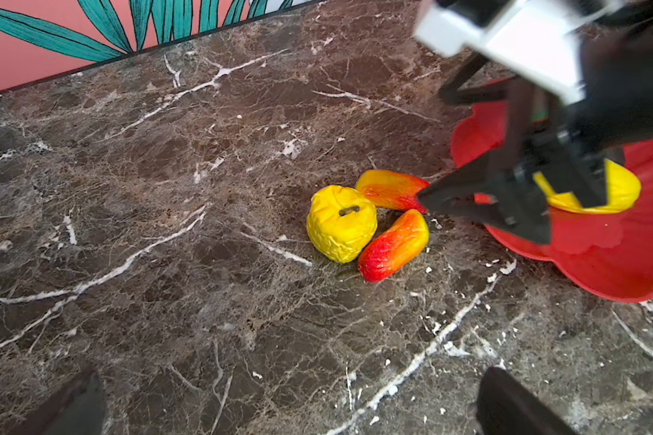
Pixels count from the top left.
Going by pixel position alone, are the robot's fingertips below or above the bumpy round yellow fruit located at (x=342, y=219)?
In the picture, the robot's fingertips are below the bumpy round yellow fruit located at (x=342, y=219).
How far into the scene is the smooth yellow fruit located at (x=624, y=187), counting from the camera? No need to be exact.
In camera coordinates, the smooth yellow fruit located at (x=624, y=187) has a depth of 351 millimeters.
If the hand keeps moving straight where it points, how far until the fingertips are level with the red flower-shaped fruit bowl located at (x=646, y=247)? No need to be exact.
Depth-wise, along the approach, the red flower-shaped fruit bowl lies in front of the fingers by 224 millimeters.
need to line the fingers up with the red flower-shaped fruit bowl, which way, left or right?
The red flower-shaped fruit bowl lies to the gripper's right.
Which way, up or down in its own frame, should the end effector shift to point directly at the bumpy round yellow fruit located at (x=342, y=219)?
To aim directly at the bumpy round yellow fruit located at (x=342, y=219), the end effector must shift, in its own frame, down.
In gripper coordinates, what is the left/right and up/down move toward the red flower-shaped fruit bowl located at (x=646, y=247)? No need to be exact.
The alignment correction needed for the red flower-shaped fruit bowl located at (x=646, y=247) in the gripper's own frame is 339 millimeters right and 132 millimeters down.
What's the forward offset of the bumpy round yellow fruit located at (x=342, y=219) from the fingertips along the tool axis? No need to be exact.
Moving straight along its axis, the tool tip reaches the level of the bumpy round yellow fruit located at (x=342, y=219) after 231 millimeters.
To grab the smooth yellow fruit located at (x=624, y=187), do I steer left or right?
The smooth yellow fruit located at (x=624, y=187) lies to the gripper's right.
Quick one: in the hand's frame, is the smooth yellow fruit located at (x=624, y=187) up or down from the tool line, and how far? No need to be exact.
In gripper coordinates, the vertical correction needed to align with the smooth yellow fruit located at (x=624, y=187) is 81 millimeters down.
